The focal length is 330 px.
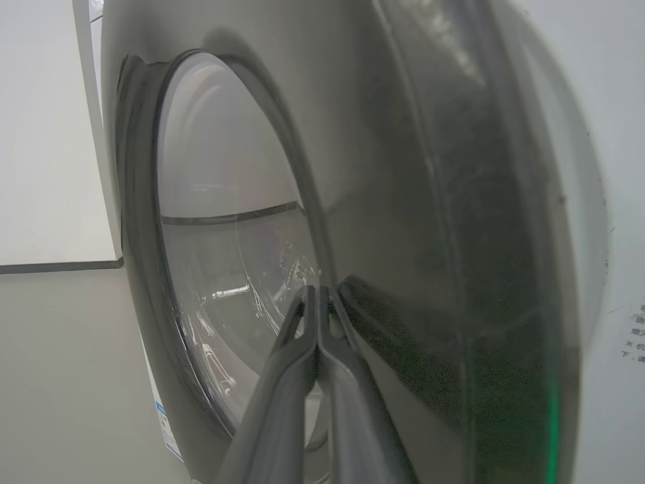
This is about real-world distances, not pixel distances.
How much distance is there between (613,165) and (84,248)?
1.48m

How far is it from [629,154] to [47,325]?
127.7 centimetres

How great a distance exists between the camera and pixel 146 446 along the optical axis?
22.61 inches

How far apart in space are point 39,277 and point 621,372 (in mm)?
1688

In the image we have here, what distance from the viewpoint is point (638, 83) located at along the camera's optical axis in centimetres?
12.5

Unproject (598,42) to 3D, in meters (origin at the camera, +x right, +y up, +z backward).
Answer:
(0.110, 0.079, -0.129)

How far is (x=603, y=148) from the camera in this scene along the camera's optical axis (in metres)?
0.14

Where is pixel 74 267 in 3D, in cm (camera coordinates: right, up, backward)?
(-98.0, -10.0, -123.4)

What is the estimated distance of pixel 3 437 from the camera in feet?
1.87

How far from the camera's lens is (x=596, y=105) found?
0.13m

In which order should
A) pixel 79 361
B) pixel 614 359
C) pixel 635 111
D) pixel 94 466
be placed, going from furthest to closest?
pixel 79 361
pixel 94 466
pixel 614 359
pixel 635 111

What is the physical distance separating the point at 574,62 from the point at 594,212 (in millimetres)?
65

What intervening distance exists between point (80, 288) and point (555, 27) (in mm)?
1486

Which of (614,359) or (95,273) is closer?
(614,359)

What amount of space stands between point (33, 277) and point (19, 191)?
1.265ft

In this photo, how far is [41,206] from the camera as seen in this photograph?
42.88 inches

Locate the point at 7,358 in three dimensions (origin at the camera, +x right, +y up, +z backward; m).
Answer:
(-0.809, -0.301, -0.777)

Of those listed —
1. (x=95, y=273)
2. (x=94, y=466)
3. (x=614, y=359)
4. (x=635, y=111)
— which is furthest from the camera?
(x=95, y=273)

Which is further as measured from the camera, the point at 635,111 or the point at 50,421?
the point at 50,421

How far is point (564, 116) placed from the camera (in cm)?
14.5

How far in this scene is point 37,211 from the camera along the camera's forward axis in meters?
1.09

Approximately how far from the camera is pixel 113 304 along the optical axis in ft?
3.53

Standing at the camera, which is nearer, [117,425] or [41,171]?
[117,425]
